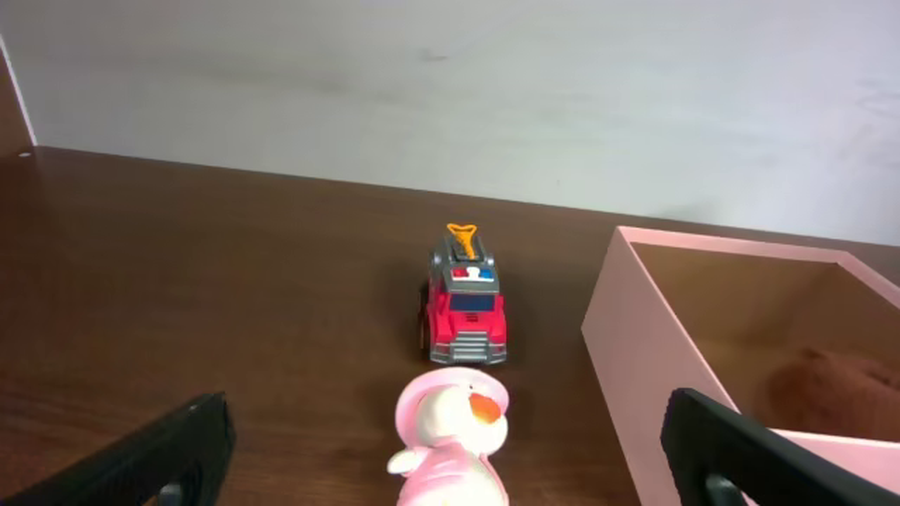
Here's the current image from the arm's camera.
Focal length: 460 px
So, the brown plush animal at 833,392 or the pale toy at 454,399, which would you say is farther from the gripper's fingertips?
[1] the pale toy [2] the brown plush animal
2
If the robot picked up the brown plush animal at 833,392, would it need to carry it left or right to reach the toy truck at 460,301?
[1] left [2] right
1
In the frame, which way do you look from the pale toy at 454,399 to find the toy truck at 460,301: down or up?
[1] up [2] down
1
